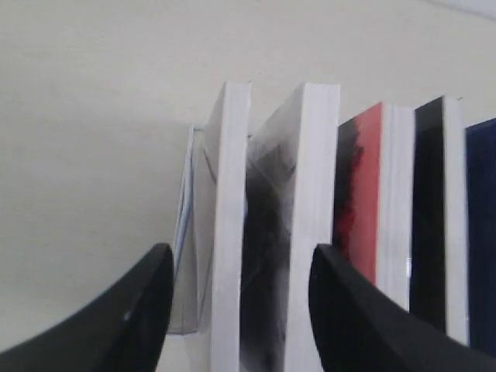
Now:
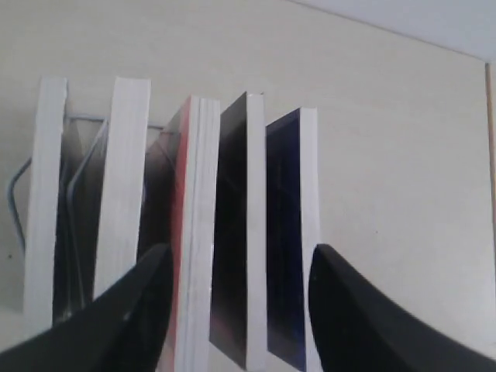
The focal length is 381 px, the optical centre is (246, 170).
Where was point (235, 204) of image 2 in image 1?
[425, 227]
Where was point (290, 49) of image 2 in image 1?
[411, 53]
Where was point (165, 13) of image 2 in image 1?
[282, 19]
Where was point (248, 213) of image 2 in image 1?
[453, 239]
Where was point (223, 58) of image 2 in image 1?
[341, 64]
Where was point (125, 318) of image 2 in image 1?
on the gripper
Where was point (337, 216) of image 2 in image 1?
hidden
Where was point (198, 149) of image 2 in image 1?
[392, 162]
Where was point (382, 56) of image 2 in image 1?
out of view
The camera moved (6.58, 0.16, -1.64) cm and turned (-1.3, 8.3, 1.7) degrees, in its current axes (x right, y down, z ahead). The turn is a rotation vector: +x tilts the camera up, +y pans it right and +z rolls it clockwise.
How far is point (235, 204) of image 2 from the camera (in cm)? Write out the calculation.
Match in image 1: (425, 227)
Lens distortion: small
Corrected for the turn = (425, 227) rotated by (1.3, -8.3, -1.7) degrees = (362, 211)
Shift in x = 362 - 235 = 127 px
Pixels from centre = 362 - 246 = 116 px
Depth = (focal length × move right - pixels from centre × move ahead) / shift = (381 × 6.58 - 116 × (-1.64)) / 127 = (2506.98 - (-190.24)) / 127 = 2697.22 / 127 = 21.2 cm
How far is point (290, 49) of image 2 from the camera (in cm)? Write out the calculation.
Match in image 1: (411, 53)
Lens distortion: small
Corrected for the turn = (411, 53) rotated by (1.3, -8.3, -1.7) degrees = (346, 46)
Shift in x = 346 - 290 = 56 px
Pixels from centre = 346 - 246 = 100 px
Depth = (focal length × move right - pixels from centre × move ahead) / shift = (381 × 6.58 - 100 × (-1.64)) / 56 = (2506.98 - (-164)) / 56 = 2670.98 / 56 = 47.7 cm
